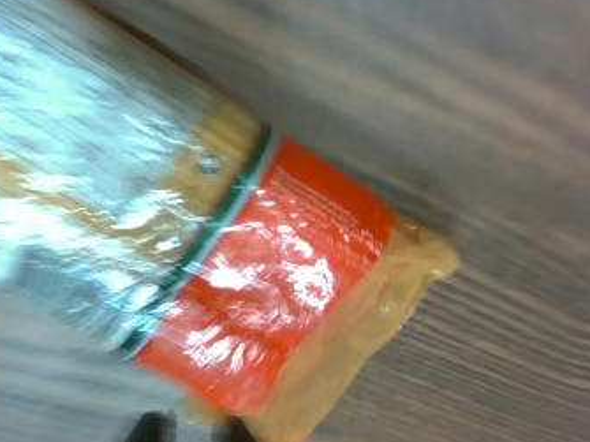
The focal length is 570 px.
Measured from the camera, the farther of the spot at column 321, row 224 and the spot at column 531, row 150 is the spot at column 531, row 150.
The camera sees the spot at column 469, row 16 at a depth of 0.166 m.
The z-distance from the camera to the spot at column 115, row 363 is 0.194 m.
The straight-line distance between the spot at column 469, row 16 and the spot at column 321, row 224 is 0.071 m.
